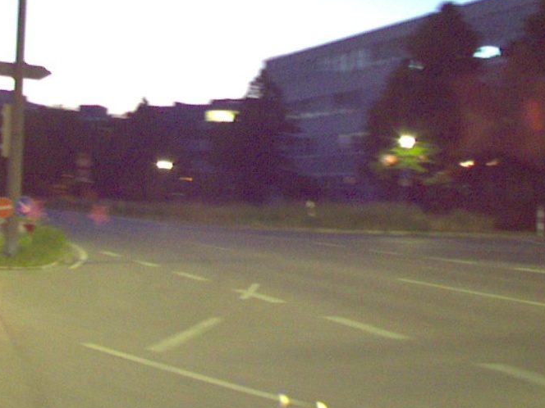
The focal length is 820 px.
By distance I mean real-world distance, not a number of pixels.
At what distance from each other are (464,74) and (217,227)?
1532cm

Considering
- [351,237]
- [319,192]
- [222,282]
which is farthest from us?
[319,192]

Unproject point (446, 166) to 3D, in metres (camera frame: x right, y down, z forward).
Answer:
(8.43, -1.83, 41.36)

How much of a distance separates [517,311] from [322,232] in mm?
20634

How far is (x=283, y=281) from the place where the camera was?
590 inches

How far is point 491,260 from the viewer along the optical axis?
68.6 feet

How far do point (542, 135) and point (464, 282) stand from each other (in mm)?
25674

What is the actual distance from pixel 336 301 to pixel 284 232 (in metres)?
21.0

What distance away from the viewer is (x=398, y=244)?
26897 millimetres

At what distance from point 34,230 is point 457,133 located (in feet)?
84.8

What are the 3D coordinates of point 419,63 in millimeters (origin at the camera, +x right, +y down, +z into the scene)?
(7502, -7073, 43055)

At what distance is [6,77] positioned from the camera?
55.2ft

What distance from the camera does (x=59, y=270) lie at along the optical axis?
16.5 meters

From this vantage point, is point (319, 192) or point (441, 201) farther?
point (319, 192)

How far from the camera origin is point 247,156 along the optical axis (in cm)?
6077

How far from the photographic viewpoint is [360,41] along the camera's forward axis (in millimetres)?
72544

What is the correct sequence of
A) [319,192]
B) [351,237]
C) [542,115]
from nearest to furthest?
[351,237]
[542,115]
[319,192]

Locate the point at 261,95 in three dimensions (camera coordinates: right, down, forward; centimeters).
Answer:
(-88, -786, 6079)

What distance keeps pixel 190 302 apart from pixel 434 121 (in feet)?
102

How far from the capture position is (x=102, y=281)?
46.8ft

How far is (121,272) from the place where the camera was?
16303 mm

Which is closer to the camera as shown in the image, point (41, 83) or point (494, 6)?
point (41, 83)

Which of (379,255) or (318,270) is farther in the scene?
(379,255)
